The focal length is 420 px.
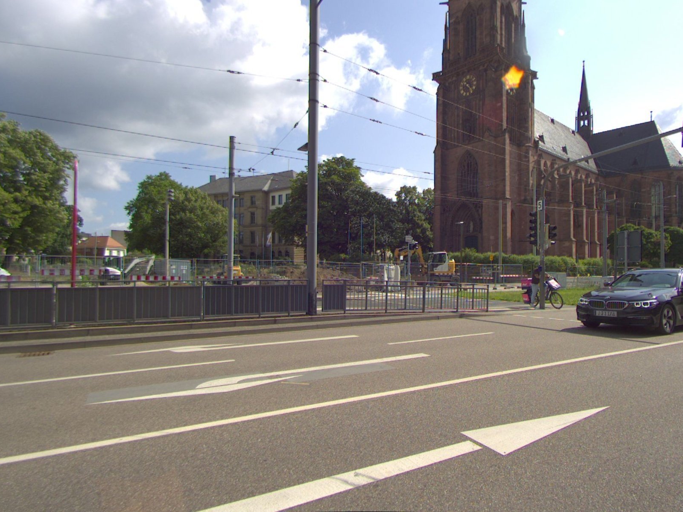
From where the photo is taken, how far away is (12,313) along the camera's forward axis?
8.67m

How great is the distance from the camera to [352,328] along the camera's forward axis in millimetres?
10330

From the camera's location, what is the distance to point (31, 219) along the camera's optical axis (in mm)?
54499

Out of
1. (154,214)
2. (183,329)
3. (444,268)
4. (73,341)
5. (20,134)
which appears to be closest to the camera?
(73,341)

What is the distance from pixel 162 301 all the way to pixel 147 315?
0.41m

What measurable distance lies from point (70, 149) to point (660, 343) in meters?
69.6

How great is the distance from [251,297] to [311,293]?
5.29 feet

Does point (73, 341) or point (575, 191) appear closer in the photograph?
point (73, 341)

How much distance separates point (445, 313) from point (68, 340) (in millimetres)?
9563

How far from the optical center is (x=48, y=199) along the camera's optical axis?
5438 centimetres

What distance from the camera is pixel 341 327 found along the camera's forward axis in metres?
10.3

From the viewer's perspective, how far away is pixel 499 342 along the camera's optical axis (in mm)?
7870

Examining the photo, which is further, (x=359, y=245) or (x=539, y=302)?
(x=359, y=245)

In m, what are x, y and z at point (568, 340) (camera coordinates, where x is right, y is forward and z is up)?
(4.35, 7.78, -1.56)

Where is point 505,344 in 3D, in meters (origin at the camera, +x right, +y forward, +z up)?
(3.07, 7.69, -1.60)

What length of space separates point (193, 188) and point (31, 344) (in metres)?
77.0

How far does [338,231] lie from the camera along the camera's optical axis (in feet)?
206

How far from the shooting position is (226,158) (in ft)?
69.0

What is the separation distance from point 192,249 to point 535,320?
252ft

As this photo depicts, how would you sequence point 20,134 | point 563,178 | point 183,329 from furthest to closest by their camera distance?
point 563,178 > point 20,134 > point 183,329

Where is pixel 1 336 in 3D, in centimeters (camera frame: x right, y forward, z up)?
(-648, 847, -149)

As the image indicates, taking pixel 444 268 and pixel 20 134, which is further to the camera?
pixel 20 134

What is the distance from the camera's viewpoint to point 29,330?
870 cm
